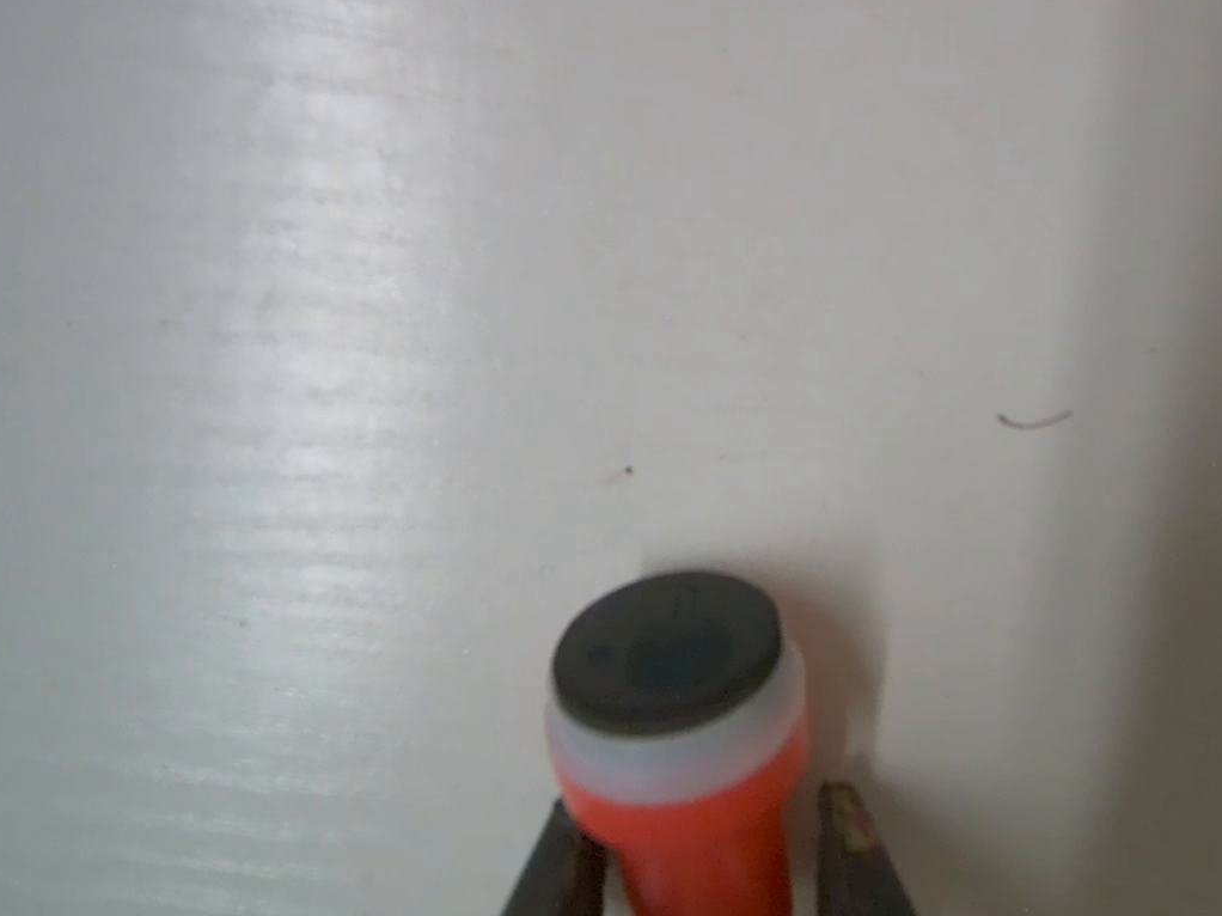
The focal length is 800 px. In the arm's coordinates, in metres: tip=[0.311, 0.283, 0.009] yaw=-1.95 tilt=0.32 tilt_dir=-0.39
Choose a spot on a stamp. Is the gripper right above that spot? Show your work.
Stamp: pixel (691, 877)
Where the gripper would land: (714, 844)
Error right in the image ≈ -0.003 m
Error up in the image ≈ 0.007 m (measured in the arm's xy plane; from this camera angle, the point appears below the landing spot)
Image right, in the arm's axes = (cos(yaw), sin(yaw)) = (cos(-1.95), sin(-1.95)) = (-0.370, -0.929)
Image up, in the arm's axes = (-sin(yaw), cos(yaw)) = (0.929, -0.370)
Move = error right · image right + error up · image up = -0.003 · (-0.370, -0.929) + 0.007 · (0.929, -0.370) = (0.008, 0.000) m
Goal = tip + move = (0.311, 0.283) + (0.008, 0.000) = (0.319, 0.283) m
Distance to move = √(0.008² + 0.000²) = 0.008 m
Lined up (within 0.02 m)? 0.008 < 0.02, so yes
